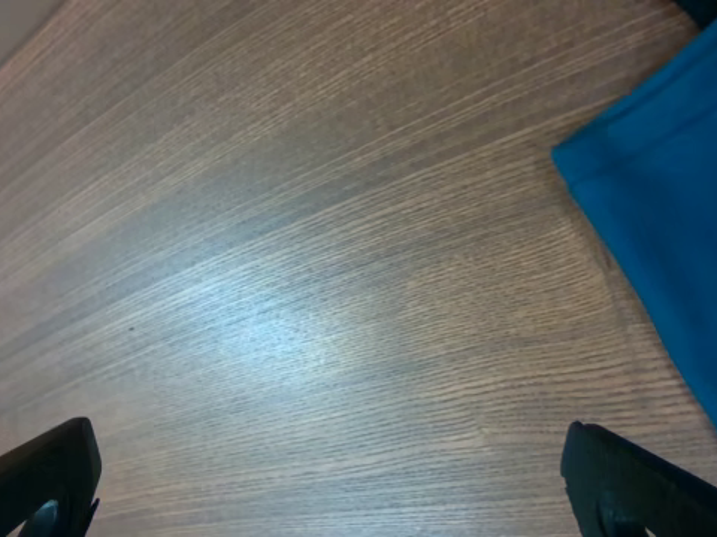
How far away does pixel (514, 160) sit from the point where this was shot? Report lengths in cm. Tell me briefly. Depth: 23.4 centimetres.
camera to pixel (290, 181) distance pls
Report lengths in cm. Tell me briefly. Somewhere near 28.5 centimetres.
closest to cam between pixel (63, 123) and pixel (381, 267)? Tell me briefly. Pixel (381, 267), it seems.
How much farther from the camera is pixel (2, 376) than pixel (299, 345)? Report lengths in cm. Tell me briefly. Just about 12.9 centimetres.
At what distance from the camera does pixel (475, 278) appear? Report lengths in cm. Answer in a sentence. The camera is 24.4 centimetres from pixel (475, 278).
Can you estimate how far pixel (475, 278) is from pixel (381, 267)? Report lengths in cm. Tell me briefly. Around 5.0 centimetres.
